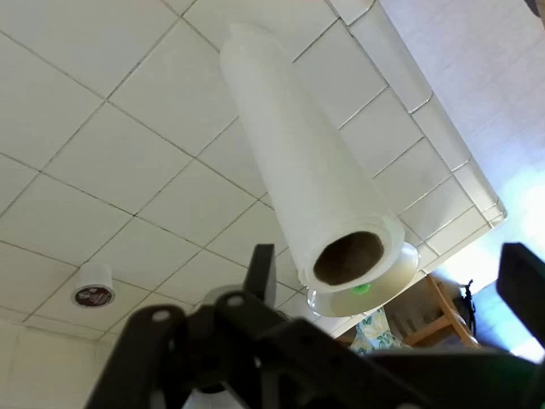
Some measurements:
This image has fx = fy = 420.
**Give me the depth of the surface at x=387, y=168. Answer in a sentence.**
From the viewpoint of this photo, the surface at x=387, y=168 is 23.1 inches away.

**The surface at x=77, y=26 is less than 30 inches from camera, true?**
Yes

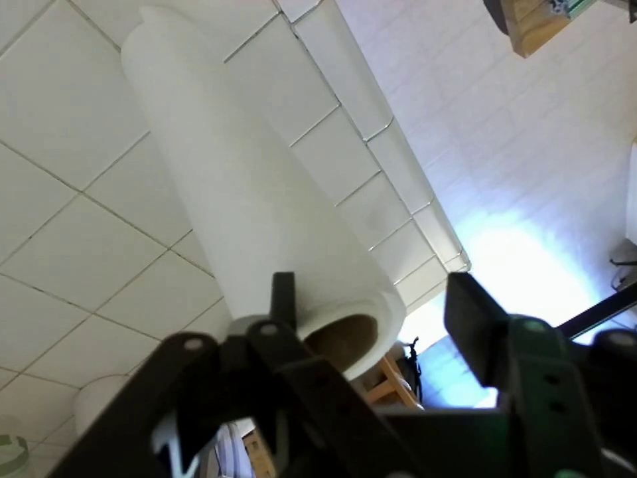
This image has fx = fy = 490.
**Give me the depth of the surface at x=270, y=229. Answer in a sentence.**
From the viewpoint of this photo, the surface at x=270, y=229 is 7.2 inches away.

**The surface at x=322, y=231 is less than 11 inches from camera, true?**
Yes

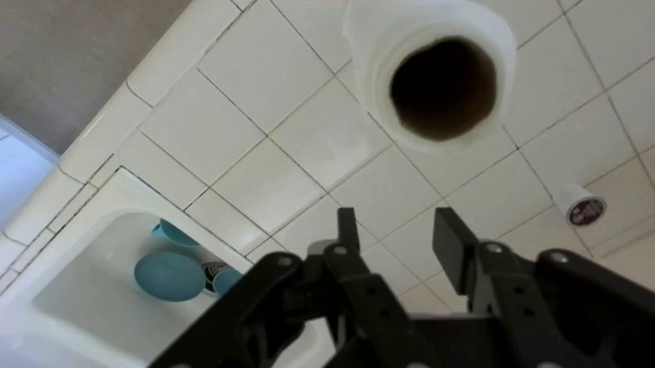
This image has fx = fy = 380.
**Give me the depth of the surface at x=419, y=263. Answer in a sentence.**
From the viewpoint of this photo, the surface at x=419, y=263 is 22.5 inches away.

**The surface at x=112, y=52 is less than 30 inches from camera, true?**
No

